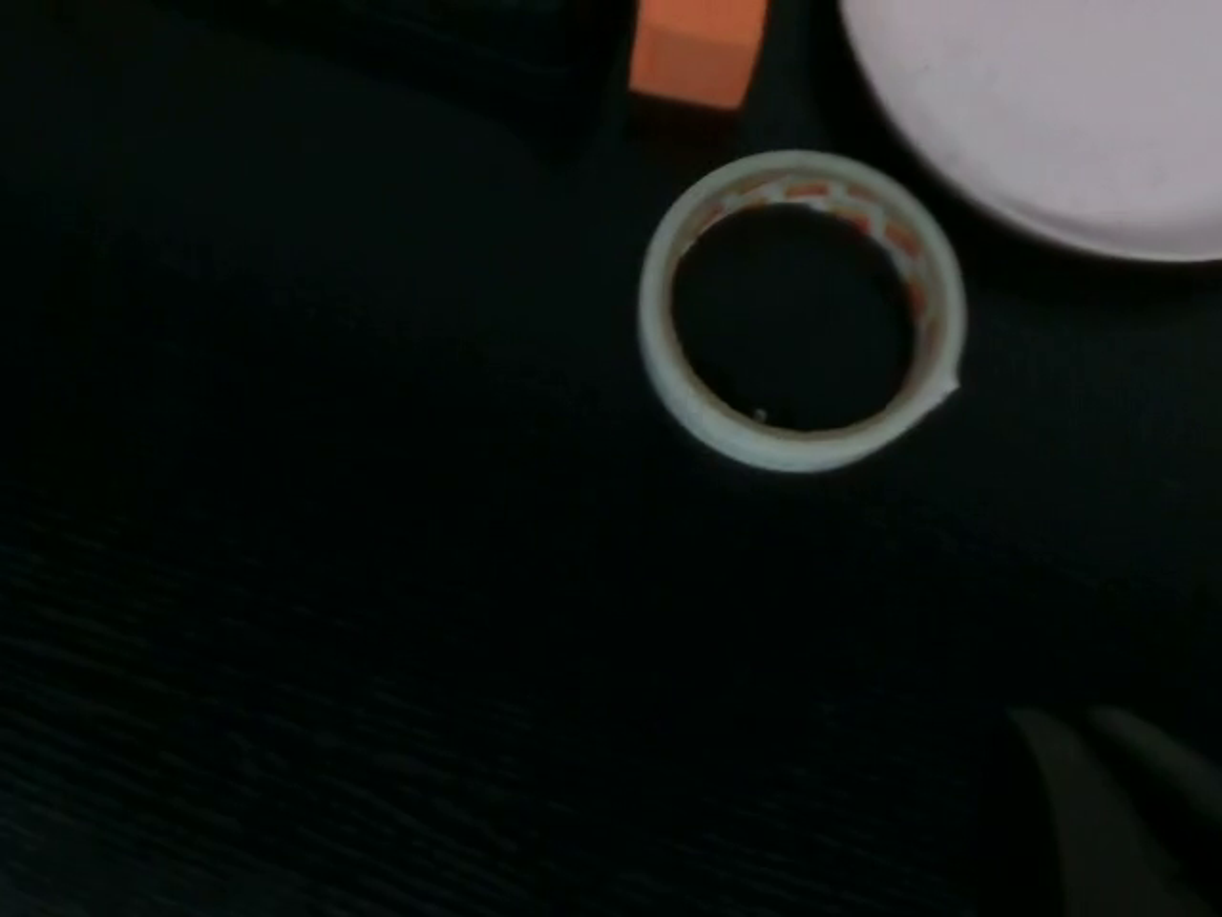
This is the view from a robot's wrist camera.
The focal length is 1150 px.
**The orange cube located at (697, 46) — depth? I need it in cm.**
Its depth is about 34.2 cm.

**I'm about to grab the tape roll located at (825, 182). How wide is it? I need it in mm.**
Around 96 mm across.

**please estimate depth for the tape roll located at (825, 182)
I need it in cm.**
35.5 cm, roughly.

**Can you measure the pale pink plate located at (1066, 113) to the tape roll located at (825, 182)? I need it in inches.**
I'd say 3.6 in.

